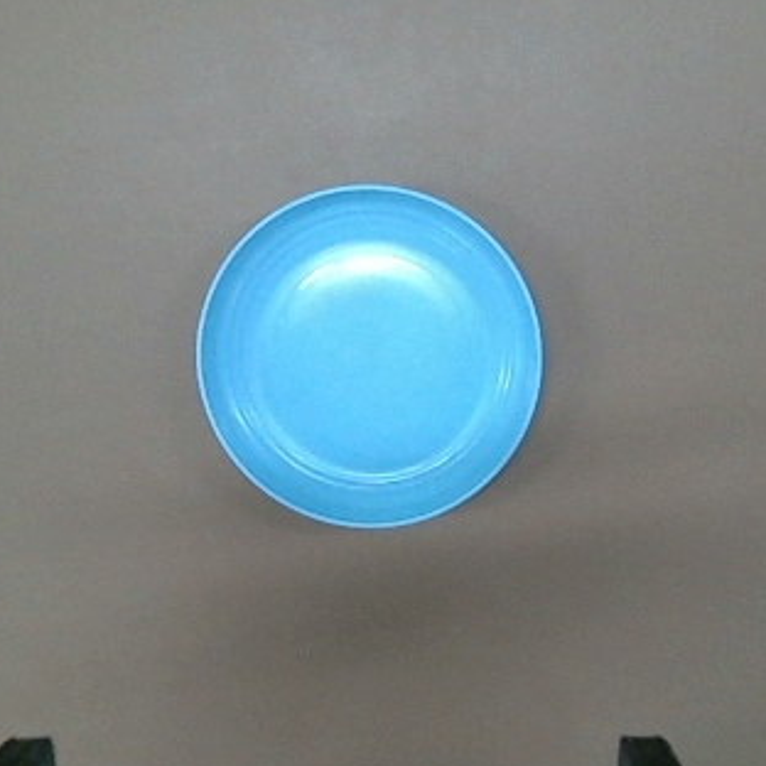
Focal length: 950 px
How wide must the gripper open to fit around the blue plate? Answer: 19.7 centimetres
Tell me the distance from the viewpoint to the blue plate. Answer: 55.9 centimetres
